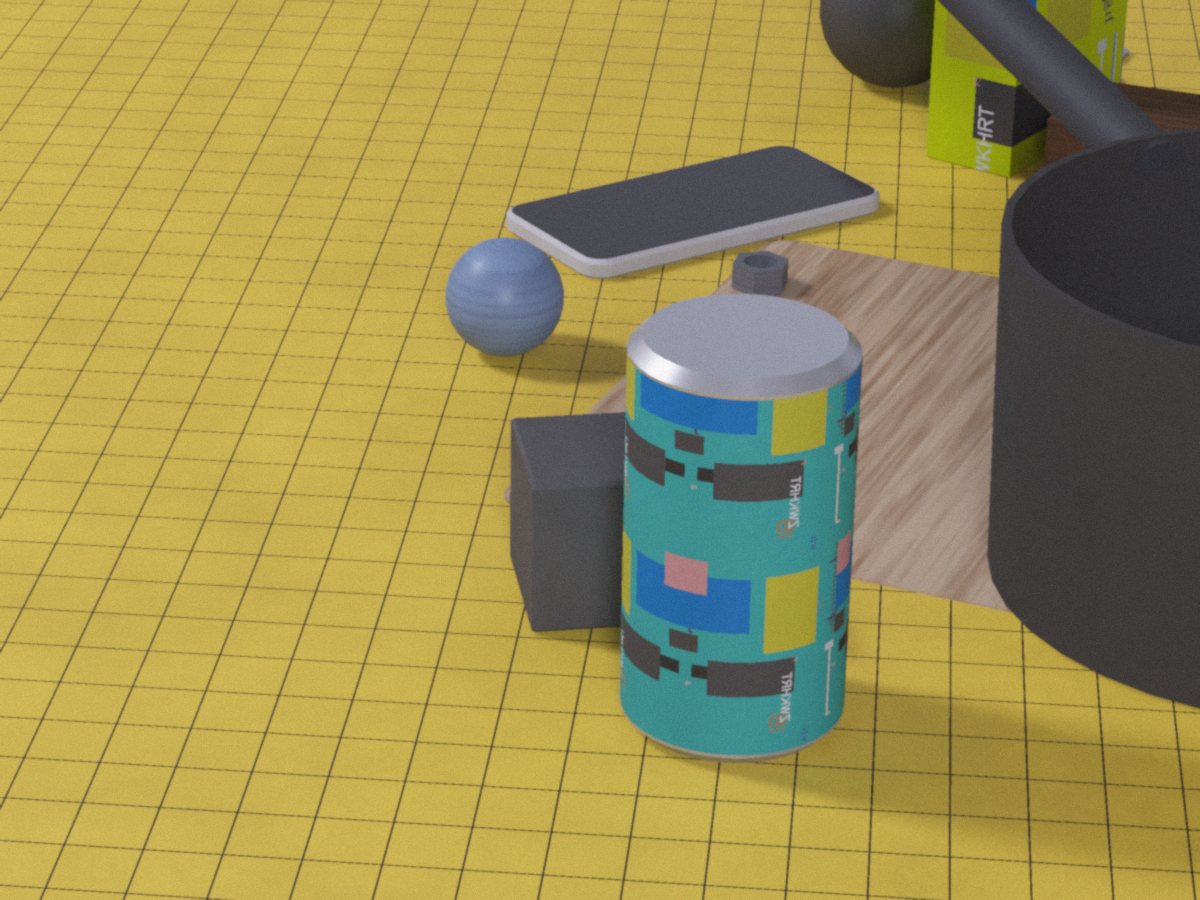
The nut at (760, 273) to the can at (738, 525), how far? Tell me briefly.
approx 1 ft
What's the distance to the ball at (504, 297) from the camera position? Tell me briefly.
About 4 ft from the camera.
For this image, determine the depth of the can at (738, 525). Answer in a sentence.
Its depth is about 3 ft.
Work out which of the nut at (760, 273) and the surface at (1002, 459) is closer to the camera. Answer in a sentence.
That would be the surface at (1002, 459).
Tell me the distance from the camera to the surface at (1114, 66). Tell me briefly.
5 ft, roughly.
